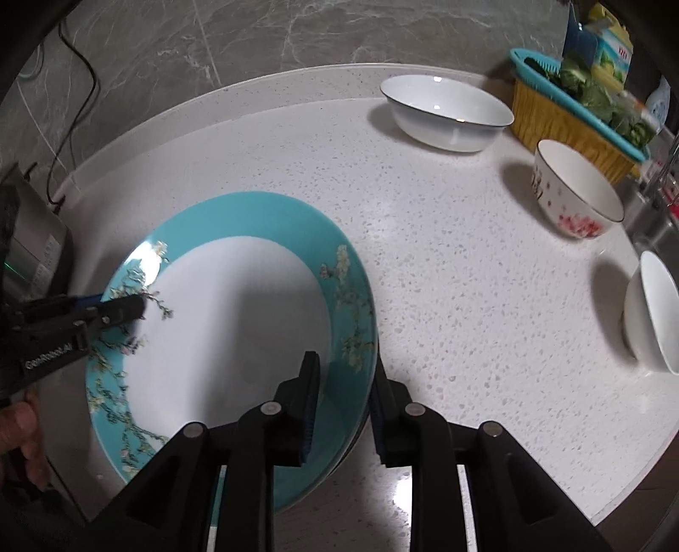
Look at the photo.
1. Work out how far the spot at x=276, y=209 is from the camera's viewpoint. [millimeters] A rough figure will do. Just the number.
186
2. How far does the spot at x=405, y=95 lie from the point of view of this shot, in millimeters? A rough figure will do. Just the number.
264
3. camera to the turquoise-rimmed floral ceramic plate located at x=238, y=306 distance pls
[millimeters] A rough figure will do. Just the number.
186
